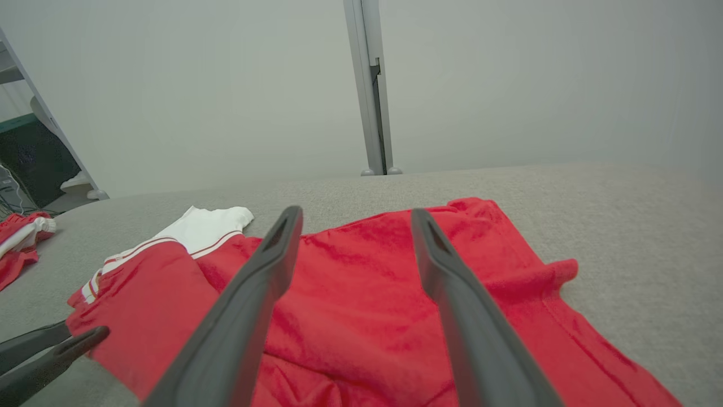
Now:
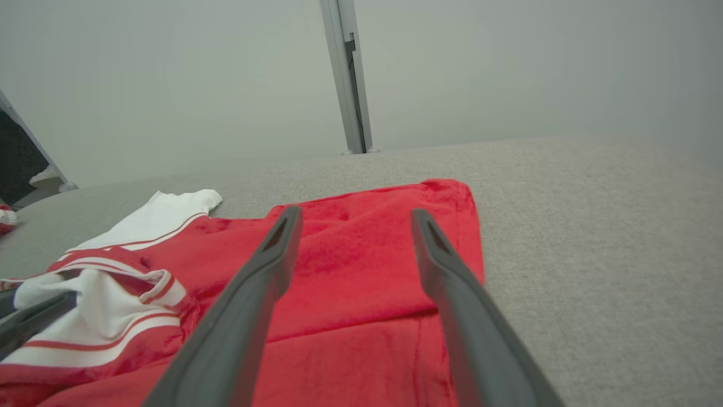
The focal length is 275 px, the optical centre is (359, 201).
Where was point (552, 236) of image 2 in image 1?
[583, 270]
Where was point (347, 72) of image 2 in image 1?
[371, 94]
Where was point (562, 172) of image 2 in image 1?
[591, 203]
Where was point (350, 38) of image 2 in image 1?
[375, 63]
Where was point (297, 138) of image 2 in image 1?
[319, 156]
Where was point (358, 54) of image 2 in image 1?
[383, 78]
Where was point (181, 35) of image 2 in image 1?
[215, 57]
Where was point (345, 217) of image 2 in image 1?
[376, 241]
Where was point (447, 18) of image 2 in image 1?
[471, 45]
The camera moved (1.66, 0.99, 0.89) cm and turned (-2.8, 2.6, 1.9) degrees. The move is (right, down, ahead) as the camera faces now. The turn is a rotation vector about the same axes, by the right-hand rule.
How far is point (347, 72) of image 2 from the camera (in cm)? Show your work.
Match in image 1: (371, 94)
Lens distortion: small
With the camera's turn undone = (371, 94) rotated by (2.8, -2.6, -1.9) degrees = (355, 78)
Parallax in x = 355 - 347 = 8 px, too small to triangulate
Estimated depth ≈ 60.7 cm
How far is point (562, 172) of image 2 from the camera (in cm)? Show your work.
Match in image 1: (591, 203)
Lens distortion: small
With the camera's turn undone = (591, 203) rotated by (2.8, -2.6, -1.9) degrees = (570, 182)
Parallax in y = 182 - 172 = 10 px
Pixels from centre = 182 - 201 = -19 px
Depth = (focal length · move down - pixels from centre · move ahead) / parallax = (275 · 0.99 - (-19) · 0.89) / 10 = (272.25 - (-16.91)) / 10 = 289.16 / 10 = 28.9 cm
